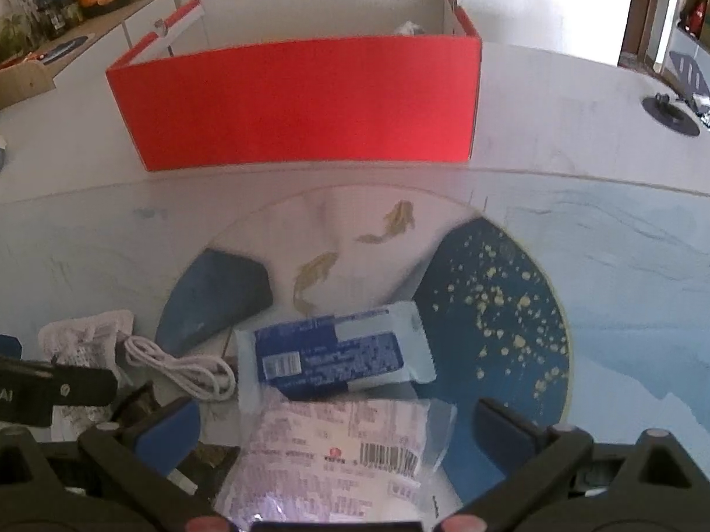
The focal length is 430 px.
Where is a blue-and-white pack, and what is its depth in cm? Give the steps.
Position in the image: (322, 356)
Endpoints: (239, 371), (426, 340)
Size in the image = sqrt((426 - 239)^2 + (371 - 340)^2) = 190 px
True size: about 9.9 cm
Distance = focal length * true size / size in the image = 430 * 9.9 / 190 = 22.4 cm
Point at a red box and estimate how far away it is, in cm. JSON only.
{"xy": [290, 70], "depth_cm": 26.6}
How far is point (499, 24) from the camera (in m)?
0.97
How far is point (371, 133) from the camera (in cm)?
30.9
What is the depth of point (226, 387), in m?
0.22
